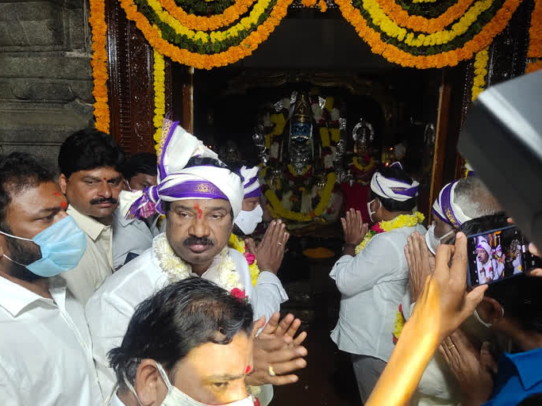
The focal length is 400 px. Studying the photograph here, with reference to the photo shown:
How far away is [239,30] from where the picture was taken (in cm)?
372

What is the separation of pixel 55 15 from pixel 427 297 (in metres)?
4.30

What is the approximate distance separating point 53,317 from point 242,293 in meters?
0.86

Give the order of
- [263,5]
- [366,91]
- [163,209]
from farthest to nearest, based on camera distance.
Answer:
[366,91] > [263,5] > [163,209]

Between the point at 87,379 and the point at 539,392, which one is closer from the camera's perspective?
the point at 539,392

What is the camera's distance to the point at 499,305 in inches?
55.3

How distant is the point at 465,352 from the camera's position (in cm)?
172

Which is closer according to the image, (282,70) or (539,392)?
(539,392)

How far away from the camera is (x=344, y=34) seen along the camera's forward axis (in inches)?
261

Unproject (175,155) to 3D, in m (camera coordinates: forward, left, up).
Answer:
(2.13, 0.51, 0.25)

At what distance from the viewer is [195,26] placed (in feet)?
12.3

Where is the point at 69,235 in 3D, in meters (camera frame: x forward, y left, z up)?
(1.72, 0.86, -0.14)

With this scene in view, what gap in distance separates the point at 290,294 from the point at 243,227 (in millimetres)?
2778

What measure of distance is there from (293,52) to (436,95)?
10.5ft

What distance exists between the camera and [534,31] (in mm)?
3693

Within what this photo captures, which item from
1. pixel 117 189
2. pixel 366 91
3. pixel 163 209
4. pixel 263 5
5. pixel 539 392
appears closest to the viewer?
pixel 539 392

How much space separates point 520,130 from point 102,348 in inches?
71.7

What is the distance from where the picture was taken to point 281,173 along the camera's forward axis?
25.5 ft

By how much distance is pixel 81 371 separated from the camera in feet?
5.43

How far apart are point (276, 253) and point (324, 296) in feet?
11.0

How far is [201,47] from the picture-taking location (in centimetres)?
378

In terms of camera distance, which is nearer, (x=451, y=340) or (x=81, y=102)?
(x=451, y=340)

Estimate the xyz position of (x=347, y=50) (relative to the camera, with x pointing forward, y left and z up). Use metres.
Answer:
(6.87, -1.32, 2.65)
